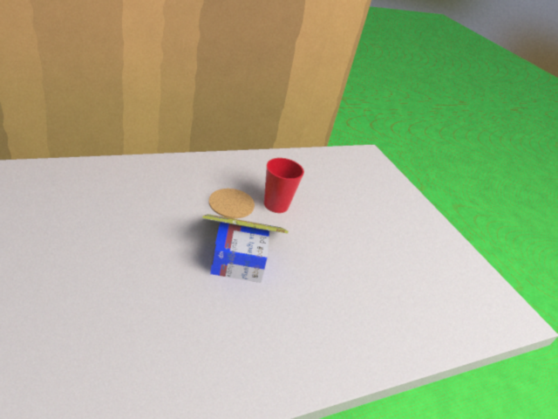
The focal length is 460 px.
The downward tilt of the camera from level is 37 deg.
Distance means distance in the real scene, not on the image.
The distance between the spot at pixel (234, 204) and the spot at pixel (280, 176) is 10.3 centimeters.
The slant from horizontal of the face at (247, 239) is 0 deg.
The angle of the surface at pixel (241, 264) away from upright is 0 deg.
